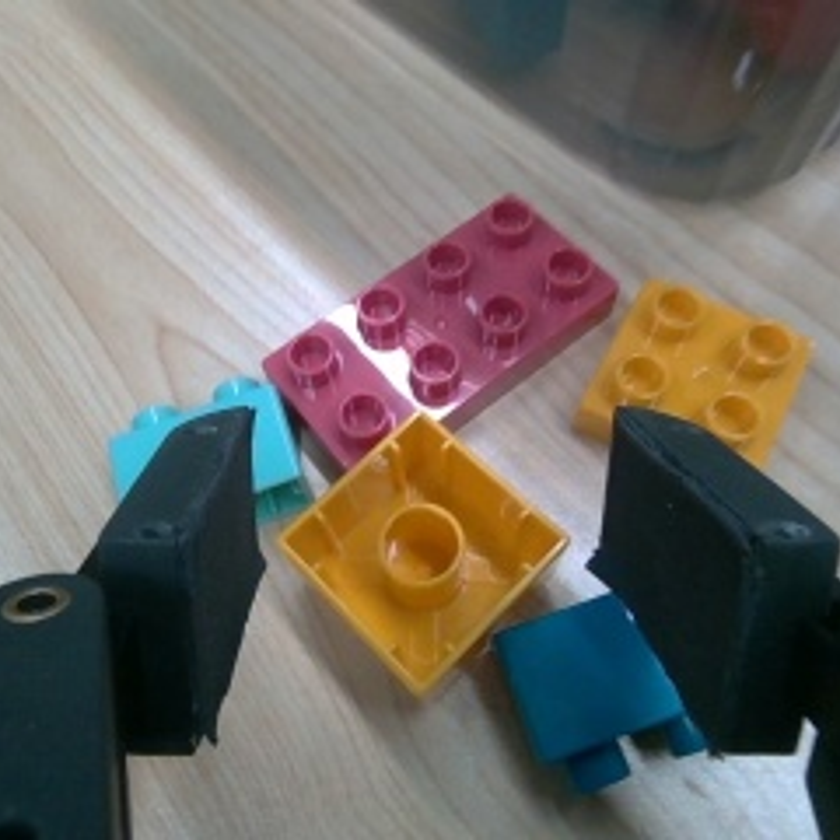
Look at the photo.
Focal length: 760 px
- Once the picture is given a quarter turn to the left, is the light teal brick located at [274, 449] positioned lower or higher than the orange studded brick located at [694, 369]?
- lower
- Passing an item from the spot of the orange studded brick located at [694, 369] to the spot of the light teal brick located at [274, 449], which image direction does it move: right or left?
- left
